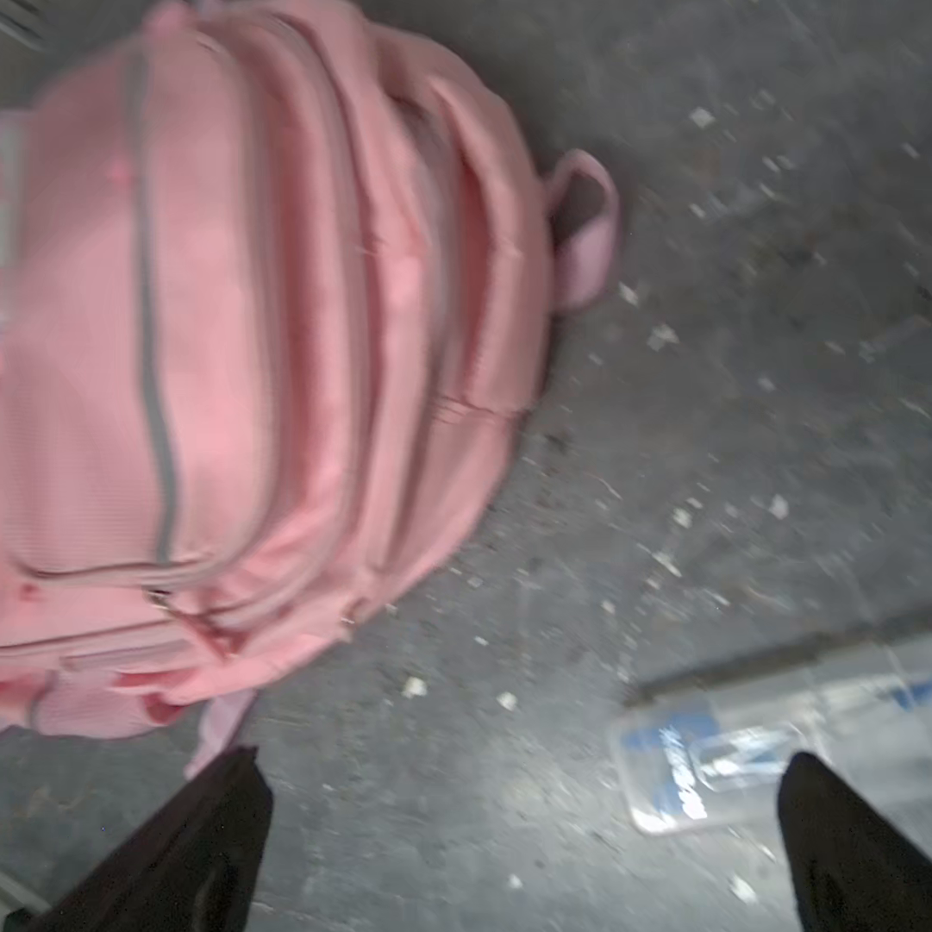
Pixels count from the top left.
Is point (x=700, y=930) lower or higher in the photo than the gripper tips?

lower

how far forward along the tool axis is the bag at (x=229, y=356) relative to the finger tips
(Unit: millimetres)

135 mm

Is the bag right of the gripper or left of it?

left

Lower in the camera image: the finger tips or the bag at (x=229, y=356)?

the finger tips

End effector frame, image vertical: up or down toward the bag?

up

